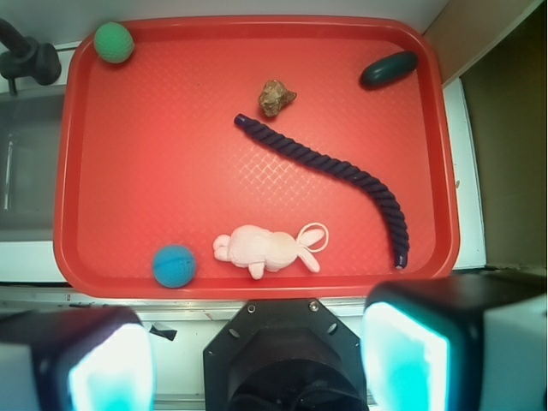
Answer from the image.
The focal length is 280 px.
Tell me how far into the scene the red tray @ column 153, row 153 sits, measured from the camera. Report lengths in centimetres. Approximately 29.0 cm
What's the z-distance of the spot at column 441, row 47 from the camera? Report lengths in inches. Approximately 11.1 in
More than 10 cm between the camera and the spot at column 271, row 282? Yes
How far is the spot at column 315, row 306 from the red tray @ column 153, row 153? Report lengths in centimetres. Approximately 22.2 cm
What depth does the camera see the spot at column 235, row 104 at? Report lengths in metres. Approximately 0.294 m
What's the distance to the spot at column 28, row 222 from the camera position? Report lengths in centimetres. Approximately 28.8 cm
